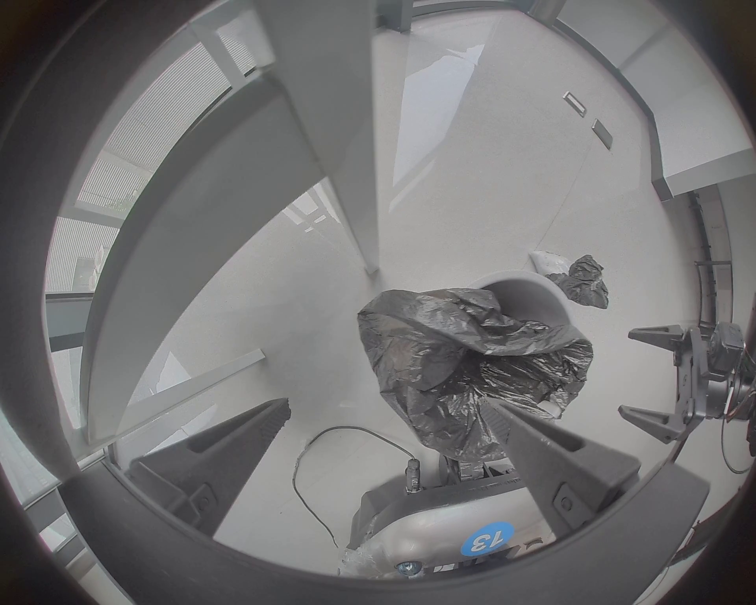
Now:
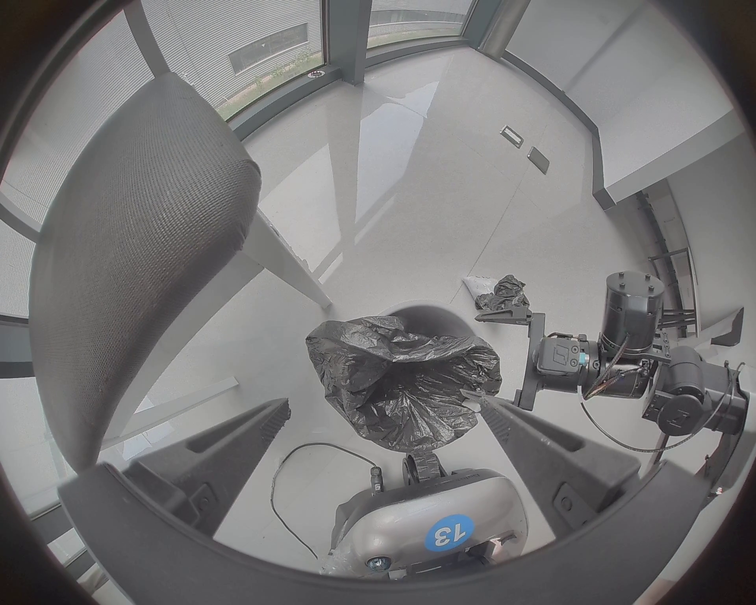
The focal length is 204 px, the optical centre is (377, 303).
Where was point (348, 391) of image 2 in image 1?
[418, 390]
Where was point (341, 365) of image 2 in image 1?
[411, 354]
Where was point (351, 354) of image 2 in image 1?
[428, 340]
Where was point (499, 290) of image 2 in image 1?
[575, 271]
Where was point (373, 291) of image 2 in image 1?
[429, 257]
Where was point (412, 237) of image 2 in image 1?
[476, 198]
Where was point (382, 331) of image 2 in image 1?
[473, 310]
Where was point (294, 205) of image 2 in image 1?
hidden
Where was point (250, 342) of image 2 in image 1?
[280, 310]
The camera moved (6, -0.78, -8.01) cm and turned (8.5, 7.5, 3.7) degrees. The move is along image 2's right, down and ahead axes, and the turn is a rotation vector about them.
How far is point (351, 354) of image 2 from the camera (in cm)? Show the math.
Match in image 1: (428, 340)
Lens distortion: small
With the camera's turn undone = (428, 340) rotated by (-8.5, -7.5, -3.7) degrees = (405, 368)
Disparity in x = 405 - 351 = 54 px
Pixels from centre = 405 - 377 = 28 px
Depth = (focal length · move right - pixels from centre · move ahead) / disparity = (204 · 6 - 28 · (-8.01)) / 54 = (1224 - (-224.28)) / 54 = 1448.28 / 54 = 26.8 cm
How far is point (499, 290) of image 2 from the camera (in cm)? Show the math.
Match in image 1: (575, 271)
Lens distortion: too large to triangulate
Depth by eye ≈ 44.5 cm
